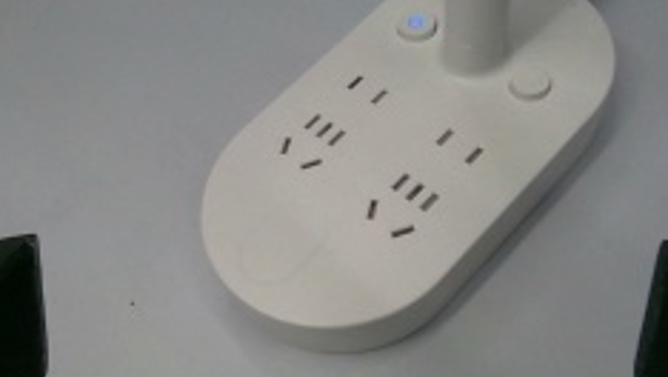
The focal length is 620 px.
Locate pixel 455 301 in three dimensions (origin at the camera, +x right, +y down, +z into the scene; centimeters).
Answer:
(4.3, 4.1, 22.7)

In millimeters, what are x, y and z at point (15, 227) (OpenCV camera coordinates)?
(-149, 18, 275)

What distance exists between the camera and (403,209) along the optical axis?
21.4 centimetres

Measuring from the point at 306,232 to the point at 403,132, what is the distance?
5.2 centimetres

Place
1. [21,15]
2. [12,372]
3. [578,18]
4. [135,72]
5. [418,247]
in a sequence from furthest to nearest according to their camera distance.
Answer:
[21,15] > [135,72] > [578,18] > [418,247] > [12,372]

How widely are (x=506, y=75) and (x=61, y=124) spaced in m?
0.213

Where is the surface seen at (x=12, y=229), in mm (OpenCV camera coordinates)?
(-150, 19, 275)

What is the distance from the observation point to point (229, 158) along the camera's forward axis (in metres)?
0.238

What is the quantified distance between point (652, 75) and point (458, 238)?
4.81 inches

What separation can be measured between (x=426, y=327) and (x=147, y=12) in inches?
9.06

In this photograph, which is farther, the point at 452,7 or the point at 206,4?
the point at 206,4

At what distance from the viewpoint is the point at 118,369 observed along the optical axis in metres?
0.231

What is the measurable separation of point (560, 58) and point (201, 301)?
0.164 meters

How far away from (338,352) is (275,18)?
0.177 m

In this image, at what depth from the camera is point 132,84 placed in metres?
0.311

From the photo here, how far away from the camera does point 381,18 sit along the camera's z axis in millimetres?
264

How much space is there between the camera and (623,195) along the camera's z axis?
238 millimetres

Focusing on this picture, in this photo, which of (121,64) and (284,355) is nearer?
(284,355)

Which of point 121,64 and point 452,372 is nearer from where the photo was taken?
point 452,372

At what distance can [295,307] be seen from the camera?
0.662 feet

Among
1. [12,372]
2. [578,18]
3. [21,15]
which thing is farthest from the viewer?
[21,15]

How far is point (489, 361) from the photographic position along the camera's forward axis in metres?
0.214

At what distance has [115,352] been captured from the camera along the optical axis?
23.5cm
